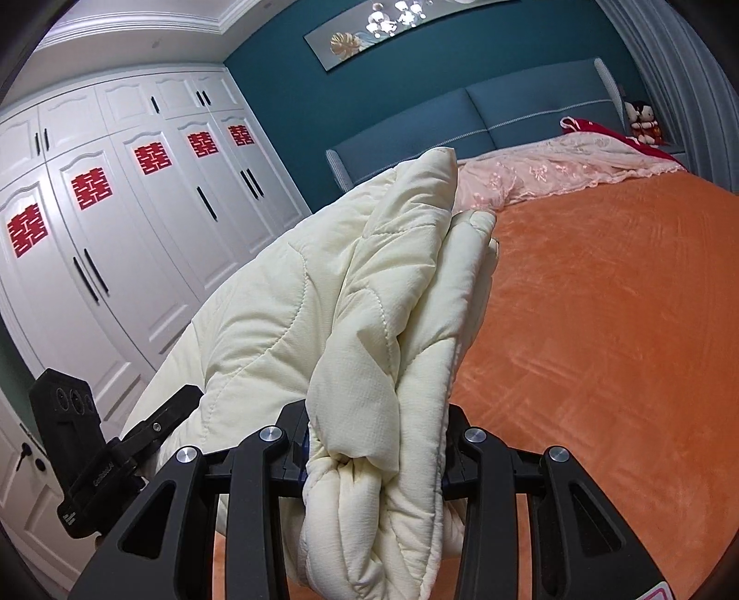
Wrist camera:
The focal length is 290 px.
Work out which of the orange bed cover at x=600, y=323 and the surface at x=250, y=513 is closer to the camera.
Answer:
surface at x=250, y=513
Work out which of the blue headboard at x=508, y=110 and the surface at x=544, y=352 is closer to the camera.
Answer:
surface at x=544, y=352
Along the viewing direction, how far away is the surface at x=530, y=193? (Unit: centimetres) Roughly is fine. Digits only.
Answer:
99
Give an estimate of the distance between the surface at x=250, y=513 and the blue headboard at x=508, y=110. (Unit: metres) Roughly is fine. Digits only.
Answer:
1.77
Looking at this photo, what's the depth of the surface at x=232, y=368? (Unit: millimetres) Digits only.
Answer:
135
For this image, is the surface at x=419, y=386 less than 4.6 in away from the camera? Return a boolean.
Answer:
true
